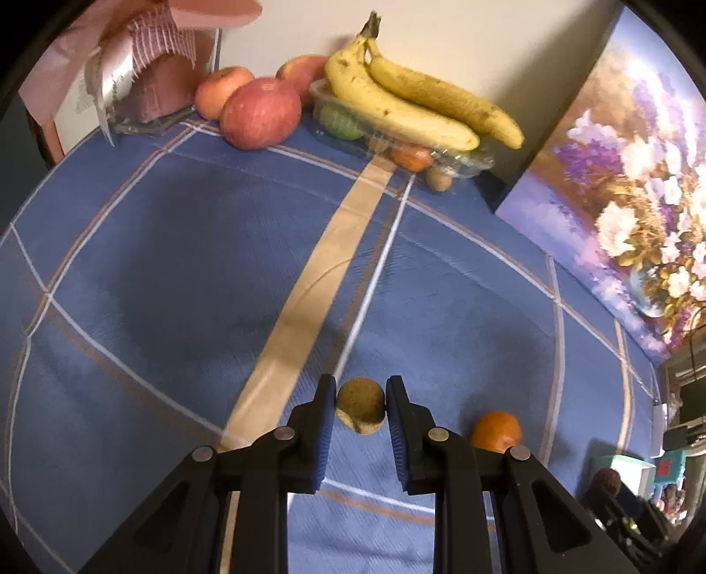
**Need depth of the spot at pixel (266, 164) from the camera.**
20.2 cm

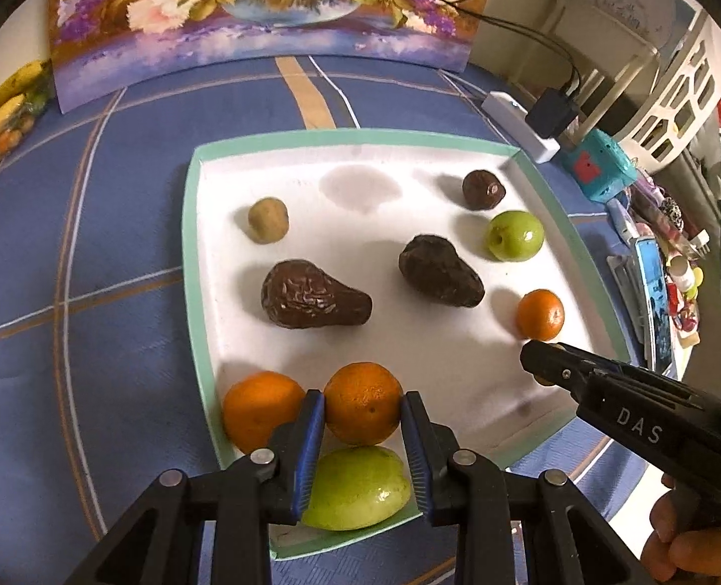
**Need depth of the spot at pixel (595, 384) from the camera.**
8.7 cm

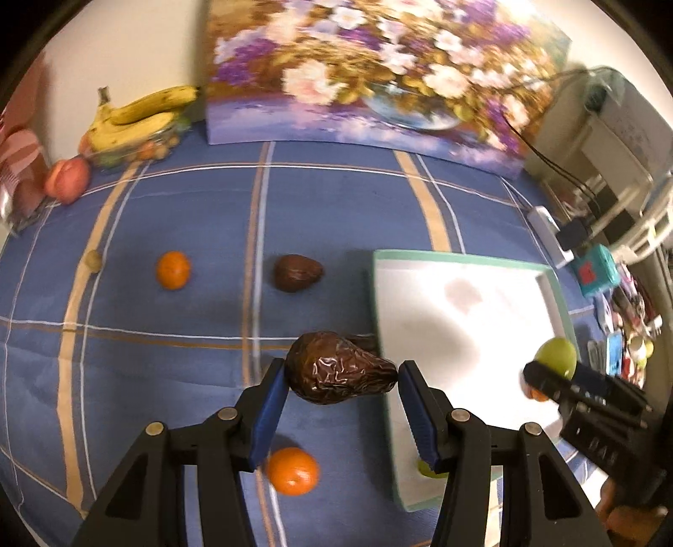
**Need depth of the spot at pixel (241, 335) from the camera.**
20.8 cm

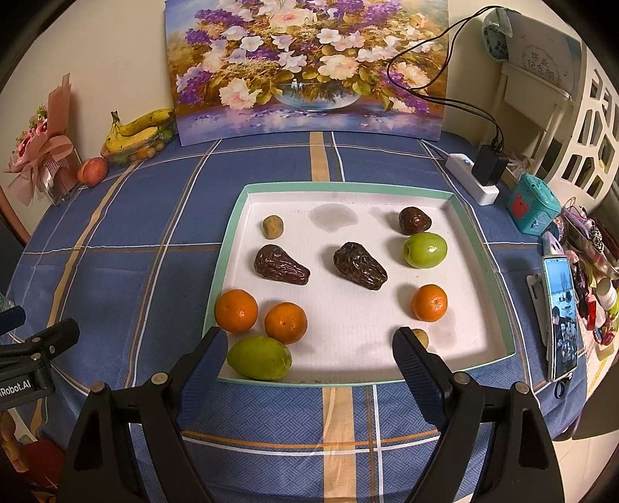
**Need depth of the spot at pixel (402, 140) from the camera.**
42.3 cm

